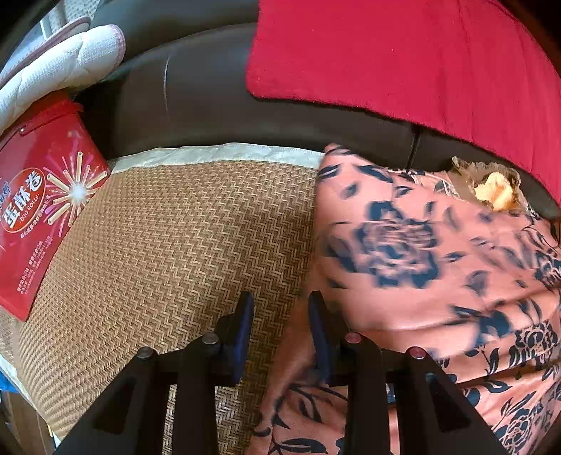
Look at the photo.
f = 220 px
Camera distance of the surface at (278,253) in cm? About 16.7 cm.
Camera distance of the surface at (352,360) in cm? About 6.5 cm.
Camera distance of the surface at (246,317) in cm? About 9.1 cm.
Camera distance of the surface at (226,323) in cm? About 8.5 cm.
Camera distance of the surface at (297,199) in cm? About 19.6 cm.
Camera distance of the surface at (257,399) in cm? About 10.7 cm.
